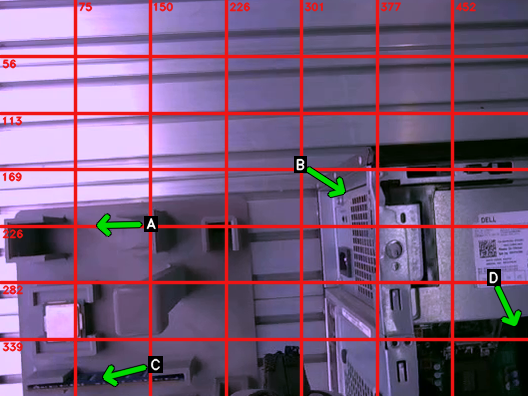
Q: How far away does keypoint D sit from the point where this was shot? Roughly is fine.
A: 37 cm
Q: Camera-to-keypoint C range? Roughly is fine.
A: 34 cm
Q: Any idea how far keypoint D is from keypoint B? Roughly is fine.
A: 21 cm
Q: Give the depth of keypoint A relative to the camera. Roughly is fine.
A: 37 cm
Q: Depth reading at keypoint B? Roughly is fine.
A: 34 cm
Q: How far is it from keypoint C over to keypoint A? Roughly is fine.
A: 14 cm
